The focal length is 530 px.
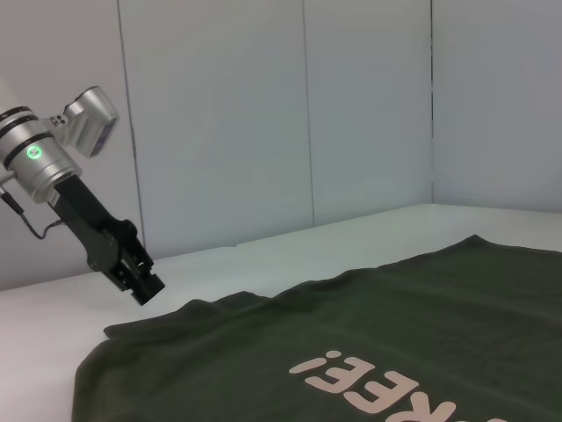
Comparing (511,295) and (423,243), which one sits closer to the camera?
(511,295)

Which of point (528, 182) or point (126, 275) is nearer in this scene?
point (126, 275)

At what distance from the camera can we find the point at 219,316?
564 millimetres

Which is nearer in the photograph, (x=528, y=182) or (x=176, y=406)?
(x=176, y=406)

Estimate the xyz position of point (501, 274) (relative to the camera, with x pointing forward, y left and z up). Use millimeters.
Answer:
(689, -277, -80)

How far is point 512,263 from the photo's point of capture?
29.12 inches

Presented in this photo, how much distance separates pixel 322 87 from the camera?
1.14m

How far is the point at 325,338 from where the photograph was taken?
505mm

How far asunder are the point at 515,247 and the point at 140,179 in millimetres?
617

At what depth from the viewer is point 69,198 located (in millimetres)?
562

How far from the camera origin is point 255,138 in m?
1.05

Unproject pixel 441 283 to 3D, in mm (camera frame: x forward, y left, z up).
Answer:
(665, -193, -88)

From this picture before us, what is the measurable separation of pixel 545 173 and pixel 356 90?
435 millimetres

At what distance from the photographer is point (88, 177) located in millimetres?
862

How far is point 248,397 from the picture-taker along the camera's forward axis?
1.324 feet

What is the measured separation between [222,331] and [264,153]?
0.59m

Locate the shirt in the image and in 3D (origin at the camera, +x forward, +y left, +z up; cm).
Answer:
[395, 317], at (55.2, -11.3, -10.9)

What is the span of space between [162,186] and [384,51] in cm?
62.3
